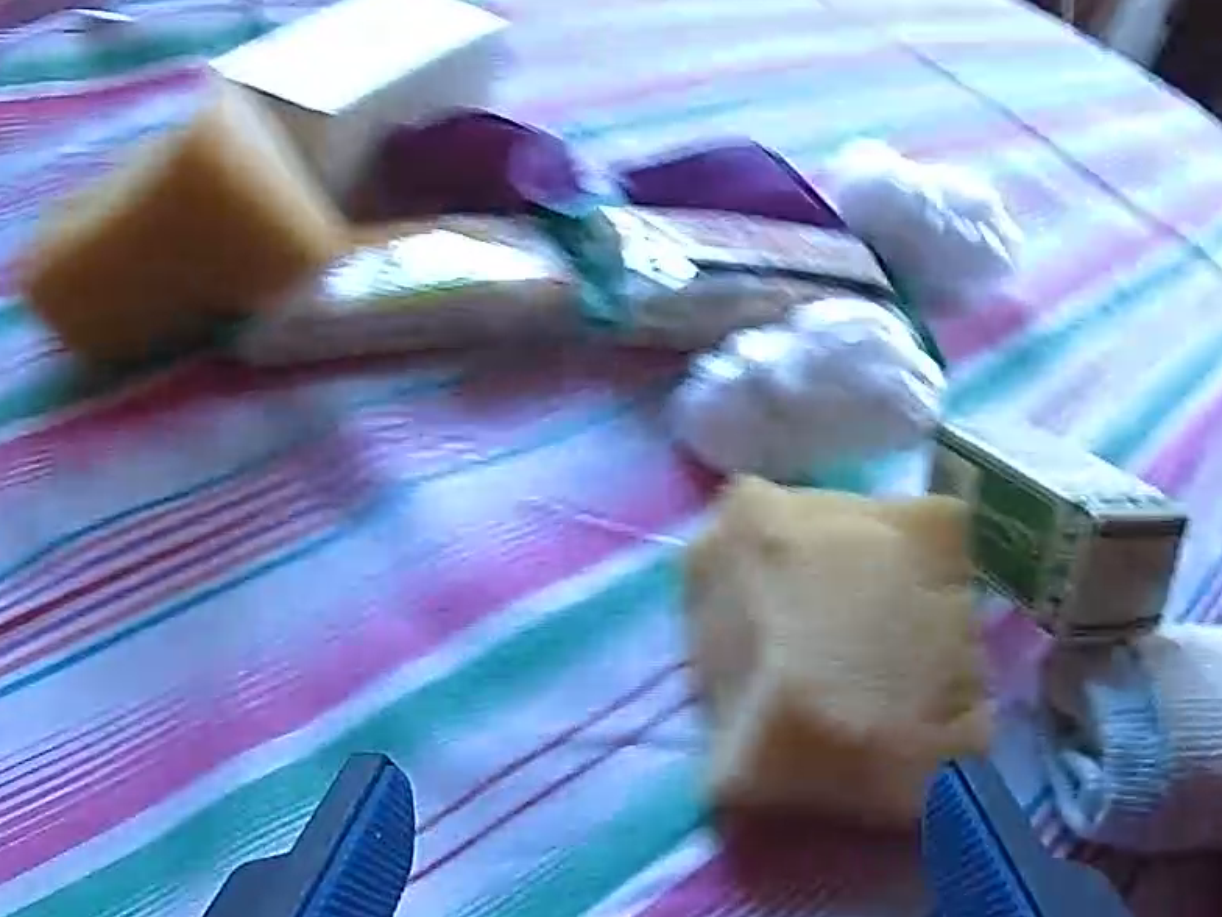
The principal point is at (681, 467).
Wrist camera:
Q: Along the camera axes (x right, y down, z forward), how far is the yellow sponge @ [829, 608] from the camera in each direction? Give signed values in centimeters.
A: (3.2, 1.9, 18.7)
